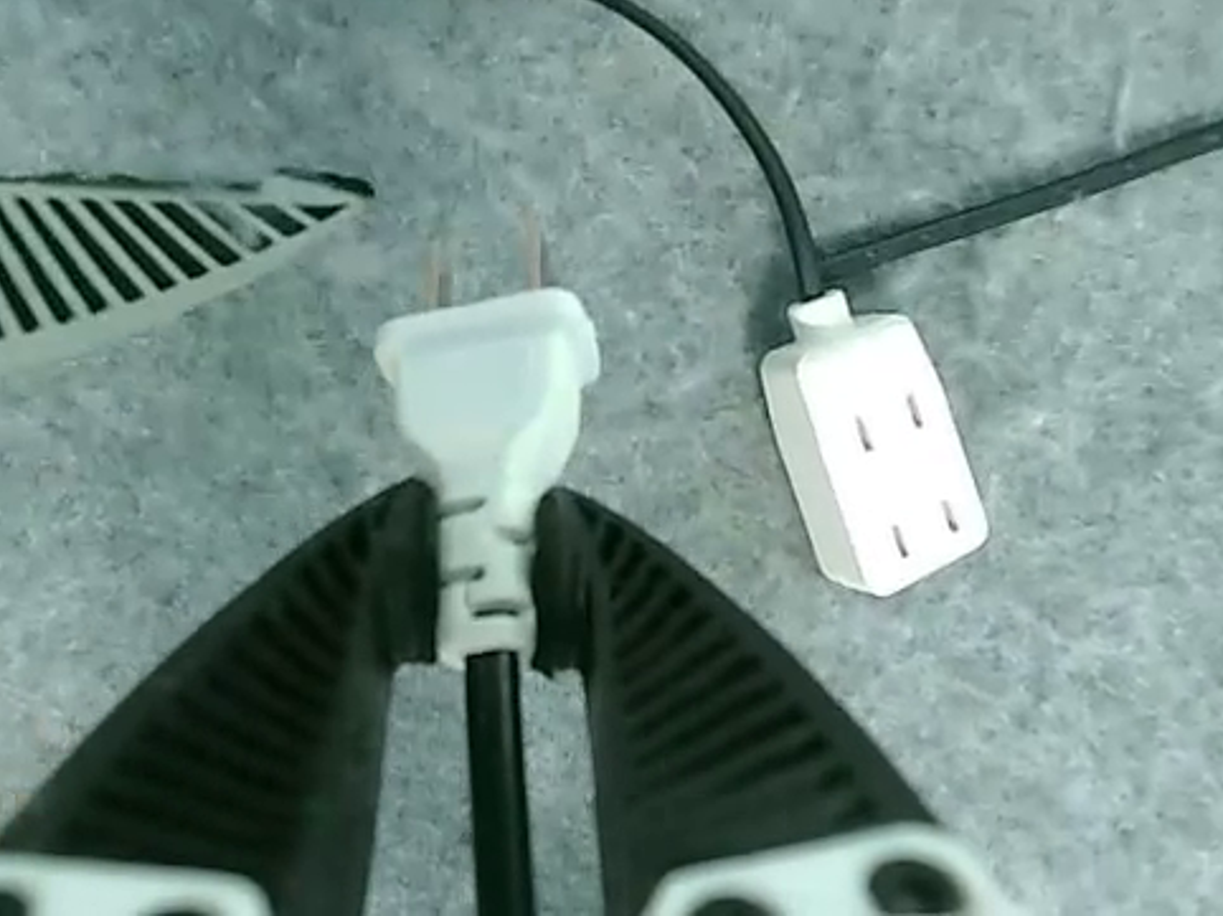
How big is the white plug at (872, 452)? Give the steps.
Physical size ~ 5.5 cm
Opposite edges: (820, 298), (916, 579)
Apparent size = sqrt((916 - 820)**2 + (579 - 298)**2) = 297 px
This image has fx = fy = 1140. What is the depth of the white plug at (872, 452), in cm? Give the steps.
Depth = focal length * physical size / apparent size = 1140 * 5.5 / 297 = 21.1 cm
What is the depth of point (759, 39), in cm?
23.1
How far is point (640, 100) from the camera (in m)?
0.232
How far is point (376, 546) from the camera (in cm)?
11.5
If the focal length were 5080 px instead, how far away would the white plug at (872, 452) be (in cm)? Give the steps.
Depth = focal length * physical size / apparent size = 5080 * 5.5 / 297 = 94.1 cm
